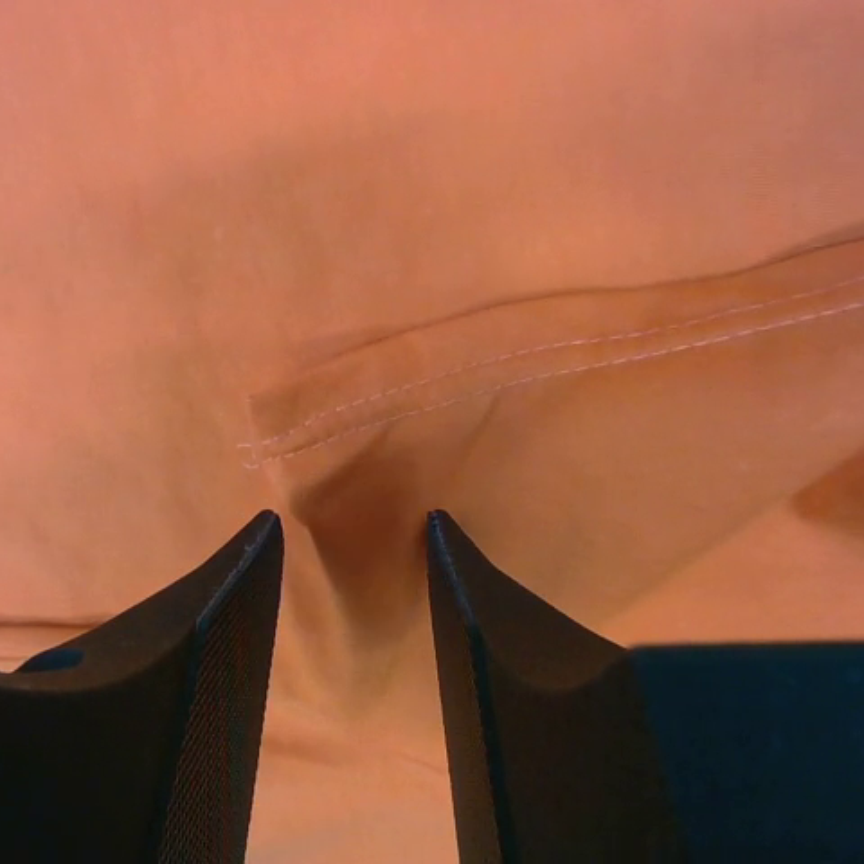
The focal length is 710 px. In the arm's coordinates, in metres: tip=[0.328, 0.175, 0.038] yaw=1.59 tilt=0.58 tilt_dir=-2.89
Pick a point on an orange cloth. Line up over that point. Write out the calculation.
Orange cloth: at (119, 243)
Going straight down, the gripper lands at: (363, 498)
Offset right in the image ~ -0.055 m
Offset up in the image ~ 0.057 m
Image right, in the arm's axes = (cos(yaw), sin(yaw)) = (cos(1.59), sin(1.59)) = (-0.019, 1.000)
Image up, in the arm's axes = (-sin(yaw), cos(yaw)) = (-1.000, -0.019)
Move = offset right * image right + offset up * image up = -0.055 * (-0.019, 1.000) + 0.057 * (-1.000, -0.019) = (-0.056, -0.056) m
Target = tip + move = (0.328, 0.175) + (-0.056, -0.056) = (0.272, 0.119) m
Length of the move = sqrt((-0.056)**2 + (-0.056)**2) = 0.079 m
Lined up already (within 0.02 m)? 0.079 >= 0.02, so no
